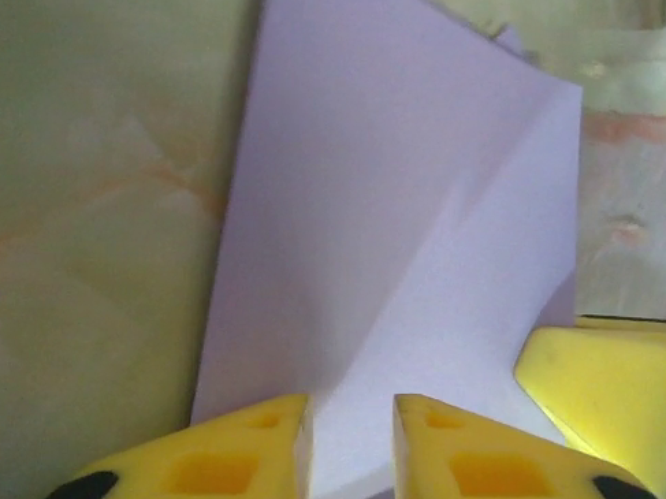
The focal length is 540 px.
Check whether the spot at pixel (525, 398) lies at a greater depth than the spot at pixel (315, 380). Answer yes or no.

Yes.

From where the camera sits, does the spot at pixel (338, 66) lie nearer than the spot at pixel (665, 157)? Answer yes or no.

Yes.

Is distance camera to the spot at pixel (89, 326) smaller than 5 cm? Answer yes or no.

No.

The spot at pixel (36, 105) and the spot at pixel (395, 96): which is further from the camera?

The spot at pixel (395, 96).

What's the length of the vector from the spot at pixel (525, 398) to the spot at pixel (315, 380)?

7.2 cm.

